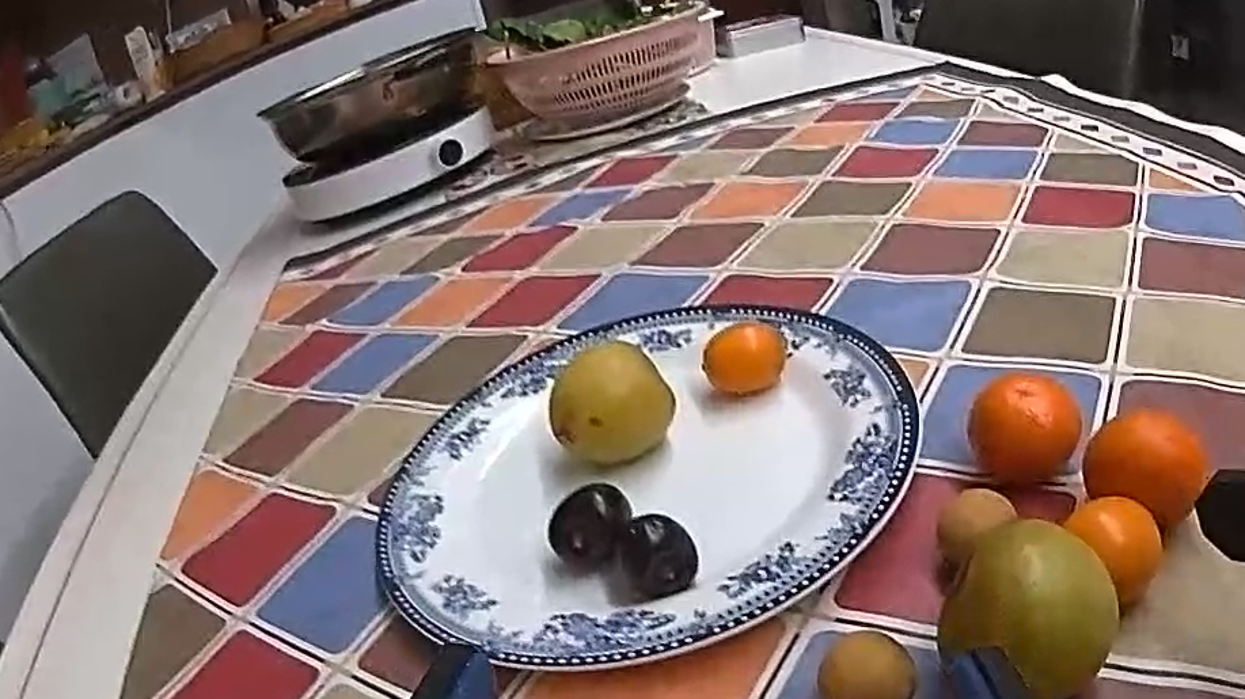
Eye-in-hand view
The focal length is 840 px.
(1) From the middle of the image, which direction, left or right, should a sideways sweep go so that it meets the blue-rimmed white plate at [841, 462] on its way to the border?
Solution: Right
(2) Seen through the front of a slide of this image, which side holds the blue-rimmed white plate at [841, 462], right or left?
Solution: Right
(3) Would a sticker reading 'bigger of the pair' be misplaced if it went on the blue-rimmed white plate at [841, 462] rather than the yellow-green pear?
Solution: No
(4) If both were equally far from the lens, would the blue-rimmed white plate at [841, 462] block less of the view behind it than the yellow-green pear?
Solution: No
